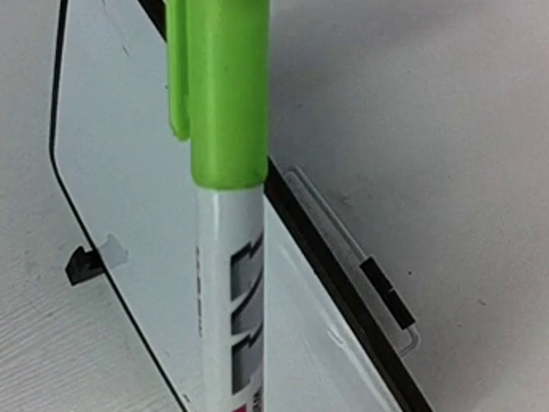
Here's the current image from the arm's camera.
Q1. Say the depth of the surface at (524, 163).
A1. Approx. 408 millimeters.

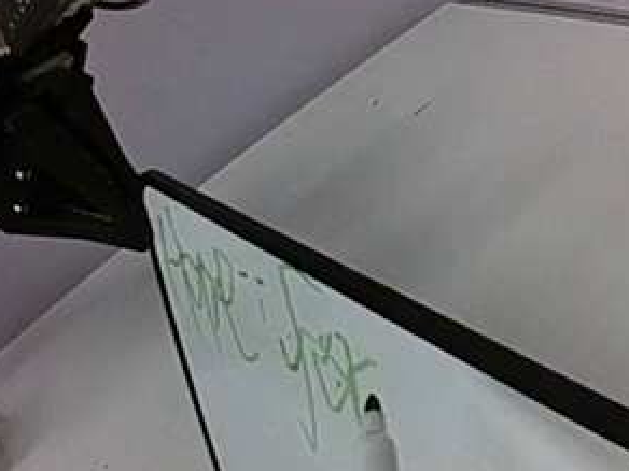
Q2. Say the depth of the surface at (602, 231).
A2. Approx. 467 millimeters.

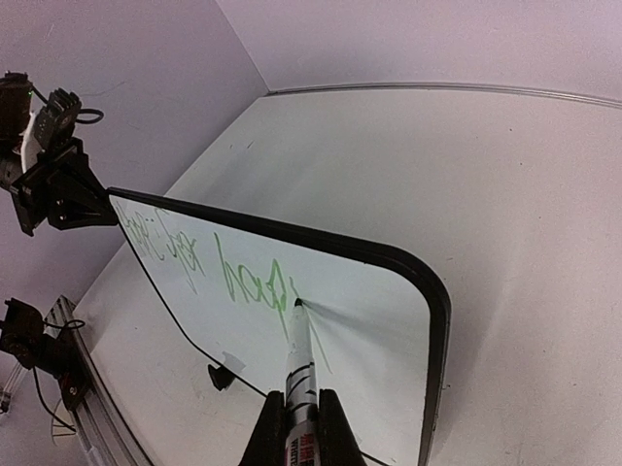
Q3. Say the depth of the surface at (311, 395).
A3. Approx. 91 millimeters.

